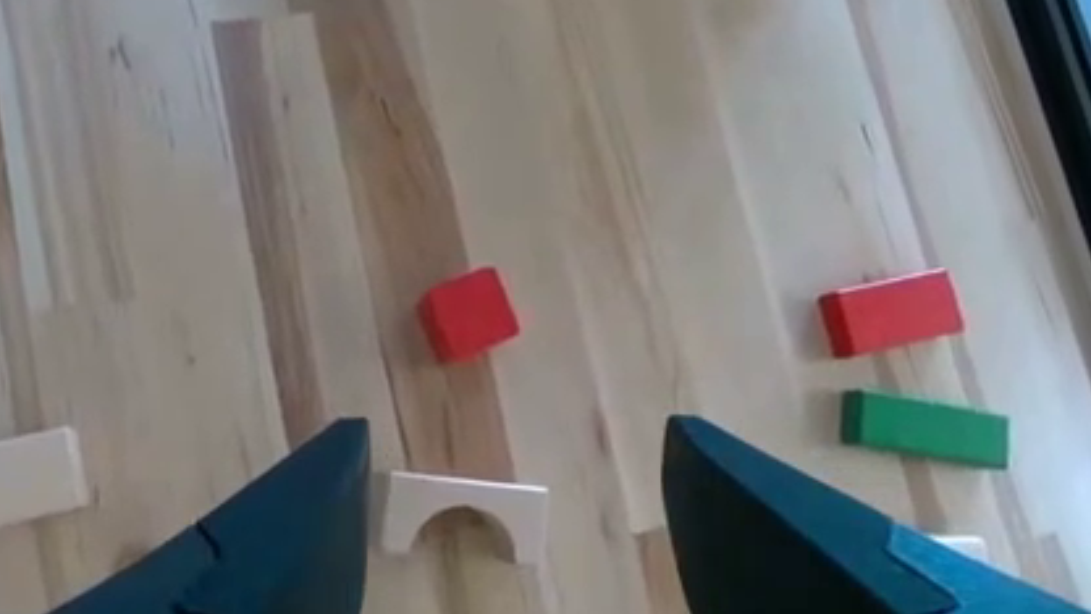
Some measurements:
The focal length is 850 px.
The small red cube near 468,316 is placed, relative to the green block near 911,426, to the left in this shot.
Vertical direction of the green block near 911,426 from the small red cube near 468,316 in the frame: down
